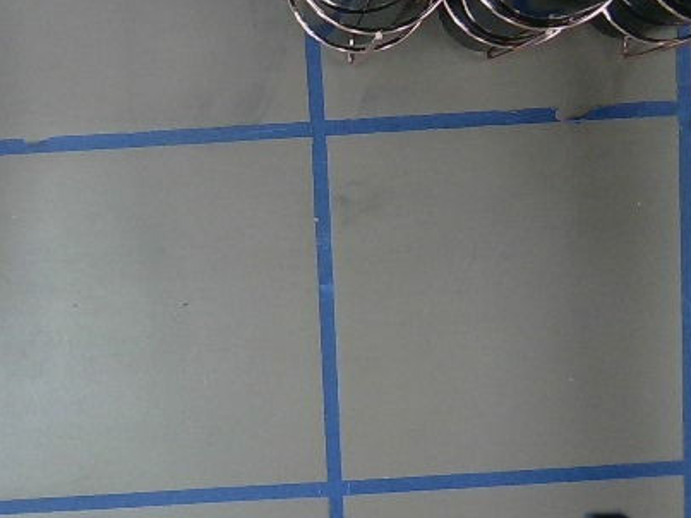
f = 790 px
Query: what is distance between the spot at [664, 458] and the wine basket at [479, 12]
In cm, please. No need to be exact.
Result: I'd say 33 cm.
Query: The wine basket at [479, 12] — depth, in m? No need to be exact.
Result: The camera is 0.43 m from the wine basket at [479, 12].
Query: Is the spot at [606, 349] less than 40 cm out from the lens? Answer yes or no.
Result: No
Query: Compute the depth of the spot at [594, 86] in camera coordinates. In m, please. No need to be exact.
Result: That's 0.53 m.
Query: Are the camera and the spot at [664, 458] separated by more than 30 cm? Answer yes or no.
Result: Yes
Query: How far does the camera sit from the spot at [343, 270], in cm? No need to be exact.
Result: Roughly 52 cm.
